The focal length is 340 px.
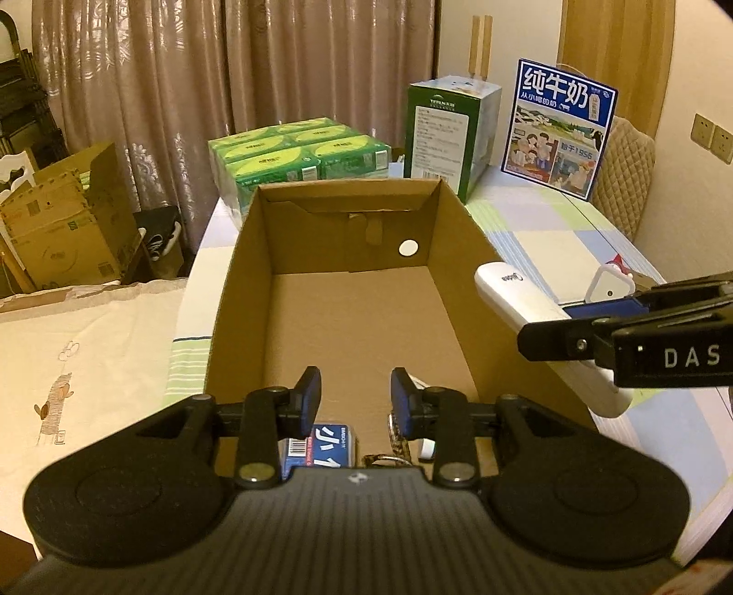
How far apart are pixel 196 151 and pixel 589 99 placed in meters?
1.530

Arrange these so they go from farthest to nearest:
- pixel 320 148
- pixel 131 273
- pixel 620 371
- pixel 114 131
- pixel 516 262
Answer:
pixel 114 131, pixel 131 273, pixel 320 148, pixel 516 262, pixel 620 371

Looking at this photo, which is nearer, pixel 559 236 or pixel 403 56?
pixel 559 236

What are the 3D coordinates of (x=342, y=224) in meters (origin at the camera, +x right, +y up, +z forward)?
(-0.018, 0.077, 0.397)

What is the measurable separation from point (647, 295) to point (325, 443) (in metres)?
0.240

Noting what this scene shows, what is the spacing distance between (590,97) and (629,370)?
720mm

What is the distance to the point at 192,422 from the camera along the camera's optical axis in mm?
77

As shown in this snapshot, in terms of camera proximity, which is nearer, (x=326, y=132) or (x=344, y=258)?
(x=344, y=258)

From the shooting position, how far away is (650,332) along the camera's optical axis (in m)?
0.077

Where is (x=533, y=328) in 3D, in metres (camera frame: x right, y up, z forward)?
(0.084, -0.018, 0.148)

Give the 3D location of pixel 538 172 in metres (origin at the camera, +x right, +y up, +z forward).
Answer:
(0.416, 0.273, 0.679)

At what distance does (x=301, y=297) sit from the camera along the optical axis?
1.343ft

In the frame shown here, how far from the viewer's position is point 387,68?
4.084 feet

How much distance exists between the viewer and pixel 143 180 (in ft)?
4.574

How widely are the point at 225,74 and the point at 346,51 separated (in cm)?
51.9

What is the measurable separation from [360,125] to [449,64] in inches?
19.24

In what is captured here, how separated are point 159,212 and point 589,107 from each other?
1.748 m

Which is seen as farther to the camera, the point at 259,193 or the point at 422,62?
the point at 422,62

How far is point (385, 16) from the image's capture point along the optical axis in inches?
42.52

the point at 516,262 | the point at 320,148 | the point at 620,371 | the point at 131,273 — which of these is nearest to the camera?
the point at 620,371

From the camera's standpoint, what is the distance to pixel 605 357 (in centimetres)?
11.0

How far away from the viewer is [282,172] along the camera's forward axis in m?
0.471

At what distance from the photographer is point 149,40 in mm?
960
